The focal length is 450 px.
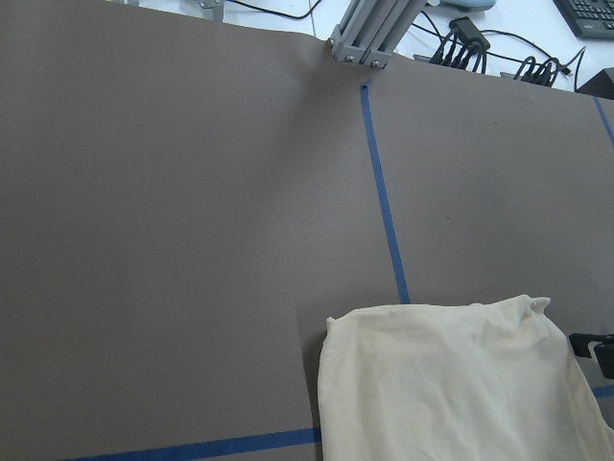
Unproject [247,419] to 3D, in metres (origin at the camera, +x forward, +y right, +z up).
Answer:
(0.320, -0.043, -0.133)

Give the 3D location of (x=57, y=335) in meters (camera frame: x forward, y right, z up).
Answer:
(0.300, -0.169, -0.069)

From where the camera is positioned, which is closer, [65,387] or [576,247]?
[65,387]

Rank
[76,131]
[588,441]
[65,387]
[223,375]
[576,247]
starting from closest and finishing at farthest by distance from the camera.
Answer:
[65,387]
[223,375]
[76,131]
[588,441]
[576,247]

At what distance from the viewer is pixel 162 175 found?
374mm

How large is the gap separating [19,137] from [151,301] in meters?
0.165

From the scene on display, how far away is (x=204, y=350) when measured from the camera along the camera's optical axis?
329mm

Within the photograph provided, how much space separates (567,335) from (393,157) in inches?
9.98

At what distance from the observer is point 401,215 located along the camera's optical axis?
443 millimetres

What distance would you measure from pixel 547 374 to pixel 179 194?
367 mm

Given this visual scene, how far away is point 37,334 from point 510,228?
0.452m

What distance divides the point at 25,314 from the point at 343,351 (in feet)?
0.735

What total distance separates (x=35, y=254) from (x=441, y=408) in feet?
1.053

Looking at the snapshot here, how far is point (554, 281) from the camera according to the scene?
479 millimetres

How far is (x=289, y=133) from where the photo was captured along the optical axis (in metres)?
0.436

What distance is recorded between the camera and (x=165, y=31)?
1.428 ft

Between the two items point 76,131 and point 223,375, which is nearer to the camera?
point 223,375

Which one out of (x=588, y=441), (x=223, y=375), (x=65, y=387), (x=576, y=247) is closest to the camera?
(x=65, y=387)

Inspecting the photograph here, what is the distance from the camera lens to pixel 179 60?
0.428 metres

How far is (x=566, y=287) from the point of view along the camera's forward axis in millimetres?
481

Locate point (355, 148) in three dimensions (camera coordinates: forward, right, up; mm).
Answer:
(457, 49, 87)

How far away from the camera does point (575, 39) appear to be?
2.917ft

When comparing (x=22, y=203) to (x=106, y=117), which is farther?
(x=106, y=117)
